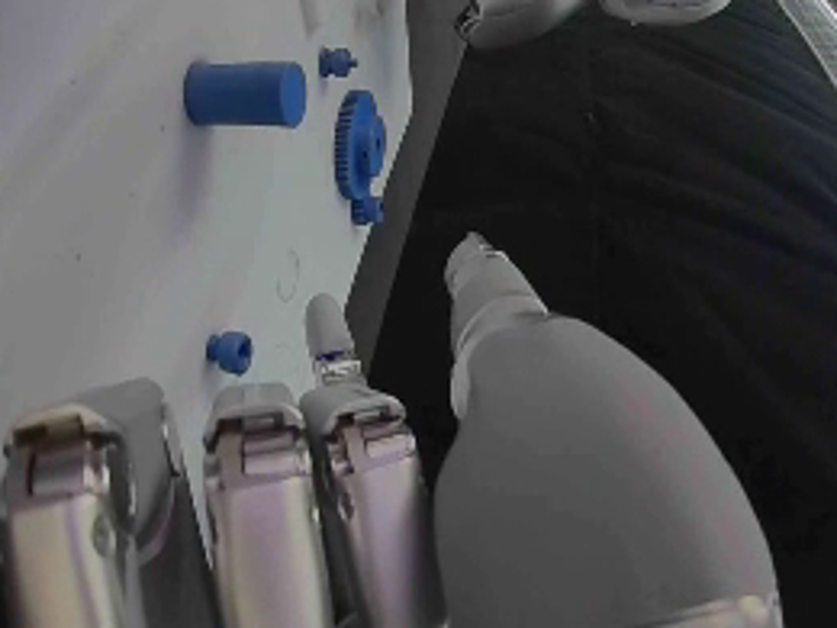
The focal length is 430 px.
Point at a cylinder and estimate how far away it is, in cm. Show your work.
Position in the image: (243, 95)
Endpoints: (244, 62), (244, 127)
Size in pixels = 127 - 62 = 65 px
Physical size ≈ 1.6 cm
Depth = focal length * physical size / size in pixels = 430 * 1.6 / 65 = 10.6 cm
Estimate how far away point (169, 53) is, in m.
0.10
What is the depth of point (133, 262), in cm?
10.3
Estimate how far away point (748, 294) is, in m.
0.87
